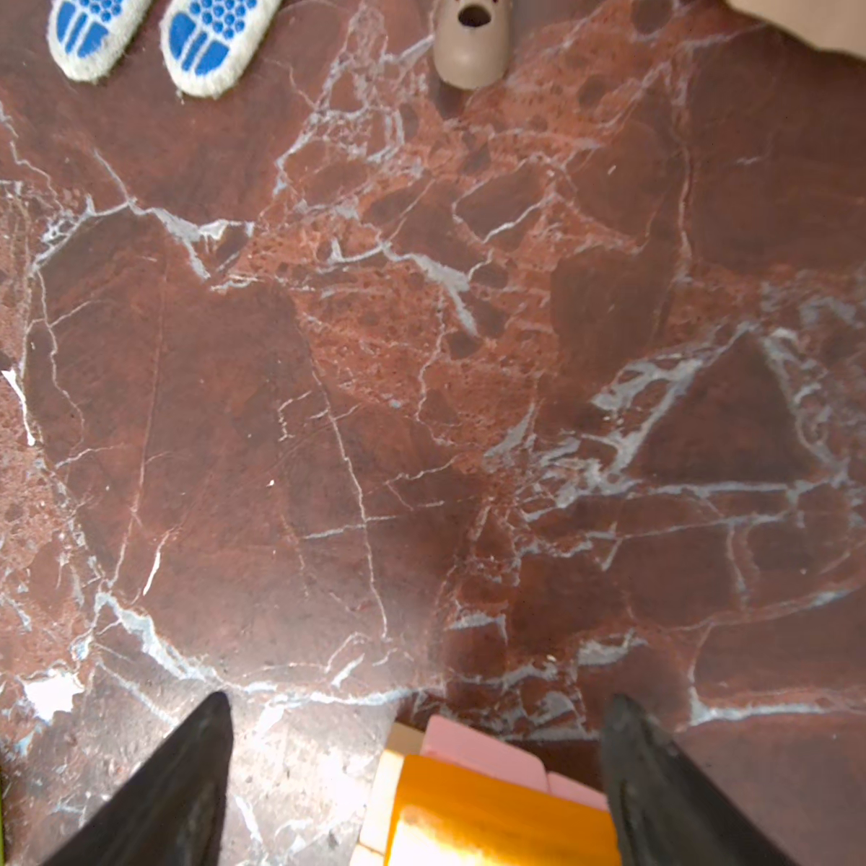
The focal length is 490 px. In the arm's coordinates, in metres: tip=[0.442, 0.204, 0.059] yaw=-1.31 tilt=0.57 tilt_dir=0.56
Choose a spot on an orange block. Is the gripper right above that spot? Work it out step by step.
Orange block: pixel (464, 819)
Where the gripper would land: (436, 634)
Gap right in the picture ≈ 0.011 m
Gap up in the picture ≈ -0.021 m
Picture right, in the arm's axes = (cos(yaw), sin(yaw)) = (cos(-1.31), sin(-1.31)) = (0.258, -0.966)
Picture up, in the arm's axes = (-sin(yaw), cos(yaw)) = (0.966, 0.258)
Move = gap right × picture right + gap up × picture up = 0.011 × (0.258, -0.966) + (-0.021) × (0.966, 0.258) = (-0.017, -0.016) m
New position = tip + move = (0.442, 0.204) + (-0.017, -0.016) = (0.425, 0.188) m
Length of the move = √((-0.017)² + (-0.016)²) = 0.023 m
Lined up (within 0.02 m)? 0.023 ≥ 0.02, so no
